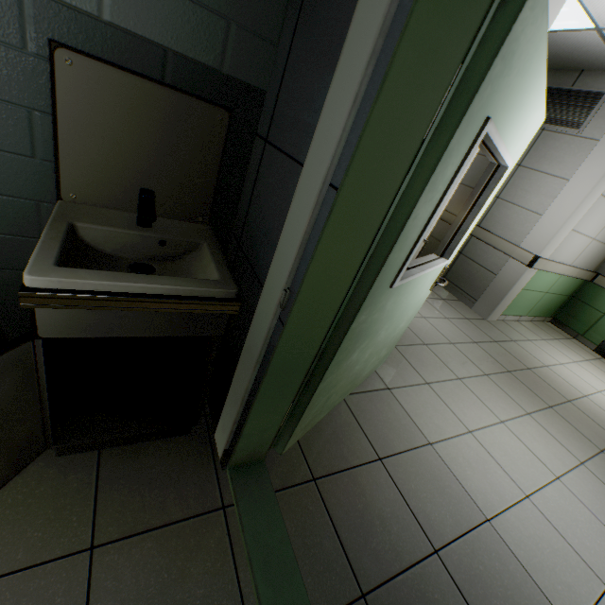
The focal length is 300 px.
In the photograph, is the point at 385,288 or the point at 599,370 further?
the point at 599,370

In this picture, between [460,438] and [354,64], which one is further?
[460,438]

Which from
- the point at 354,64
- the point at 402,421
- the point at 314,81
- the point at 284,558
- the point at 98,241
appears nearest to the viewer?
the point at 354,64

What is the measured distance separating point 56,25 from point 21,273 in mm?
965

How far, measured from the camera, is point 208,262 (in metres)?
1.24

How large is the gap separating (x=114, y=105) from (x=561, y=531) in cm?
332

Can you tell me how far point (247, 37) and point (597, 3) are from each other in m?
3.61

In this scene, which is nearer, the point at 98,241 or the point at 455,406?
the point at 98,241

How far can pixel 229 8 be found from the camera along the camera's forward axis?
111cm

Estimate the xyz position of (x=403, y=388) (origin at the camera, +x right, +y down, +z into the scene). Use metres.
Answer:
(0.86, 0.74, 2.59)

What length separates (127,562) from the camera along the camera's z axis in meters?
1.14

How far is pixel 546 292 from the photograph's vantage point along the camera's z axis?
202 inches

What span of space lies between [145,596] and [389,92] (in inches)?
70.0

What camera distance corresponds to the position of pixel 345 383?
1.88m

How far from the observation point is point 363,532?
1518 millimetres

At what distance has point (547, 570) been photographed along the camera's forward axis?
5.55ft

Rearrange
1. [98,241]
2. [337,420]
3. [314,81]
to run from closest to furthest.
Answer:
1. [314,81]
2. [98,241]
3. [337,420]

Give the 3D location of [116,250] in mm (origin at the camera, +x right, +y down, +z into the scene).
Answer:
(-744, -206, 1211)

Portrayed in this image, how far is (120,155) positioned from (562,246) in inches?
217

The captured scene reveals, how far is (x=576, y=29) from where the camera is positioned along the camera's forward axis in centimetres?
318

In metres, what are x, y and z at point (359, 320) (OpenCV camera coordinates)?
(0.24, 0.08, 1.27)

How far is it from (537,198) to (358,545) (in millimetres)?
4893

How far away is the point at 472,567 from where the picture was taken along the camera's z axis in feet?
5.12
